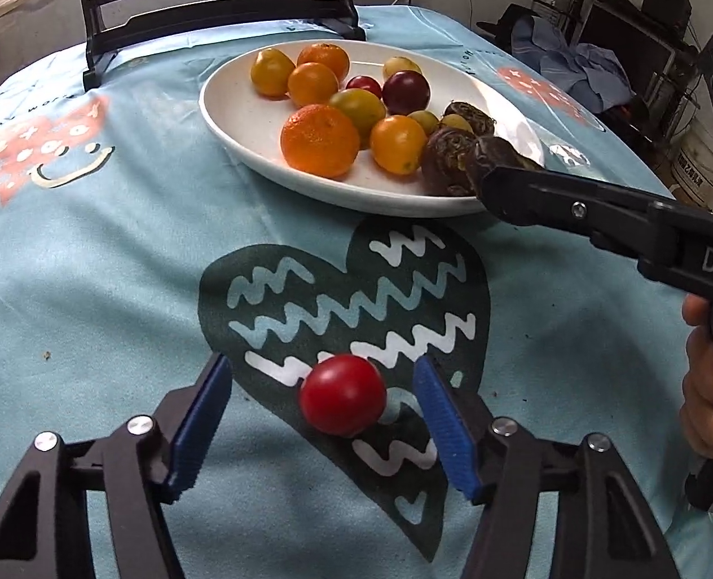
Question: Measure how far the red cherry tomato located at (342, 394) and the point at (304, 183) are from each other.
Answer: 9.6 cm.

Question: I'd like the distance from the camera to the red cherry tomato located at (342, 394).
Answer: 11.3 cm.

Question: Tell me the distance from the viewpoint to the point at (329, 32).
Answer: 39.0 cm.

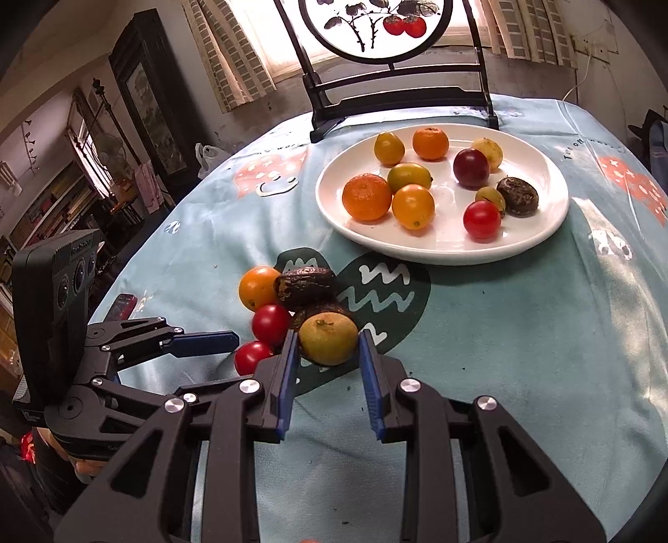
Question: Measure how far the plate located at (543, 234) and the yellow fruit located at (329, 339) are from each other.
Answer: 15.2 cm.

Question: I'd like the distance from the camera to the yellow fruit located at (329, 339).
Answer: 11.2 cm.

Question: Tell me the distance from the viewpoint to the plate located at (543, 234).
Answer: 12.5 cm.

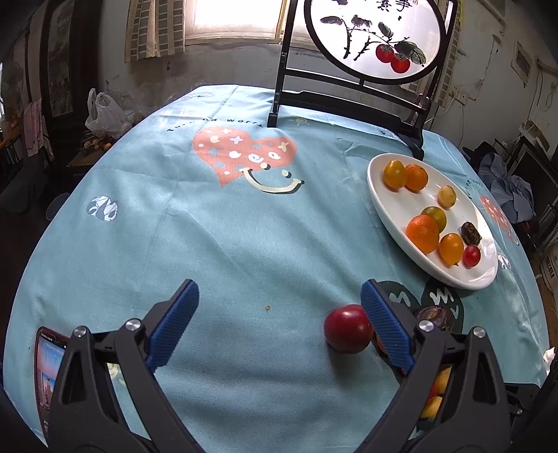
Question: Measure how far the white oval plate located at (394, 208) and the dark red plum located at (347, 328) are from each other.
Answer: 19.2 cm.

Question: I'd like the distance from the camera to the dark red plum located at (347, 328).
Answer: 12.8 cm.

Question: Tell me the distance from the viewpoint to the point at (336, 343).
Answer: 13.0 cm.

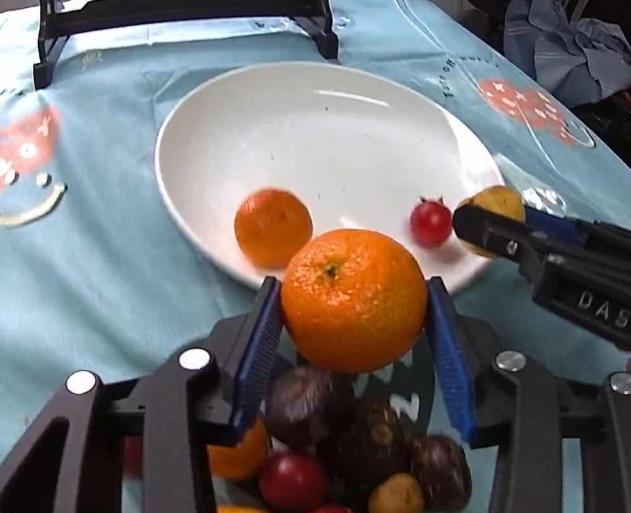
Question: Measure how far the small mandarin located at (272, 227) and the point at (541, 345) are from each other.
Answer: 18.9 cm.

Question: I'd like the distance from the camera to the small mandarin located at (272, 227).
Answer: 21.2 cm.

Question: Tell me the distance from the viewpoint to the plate located at (325, 138).
Answer: 31.8 cm.

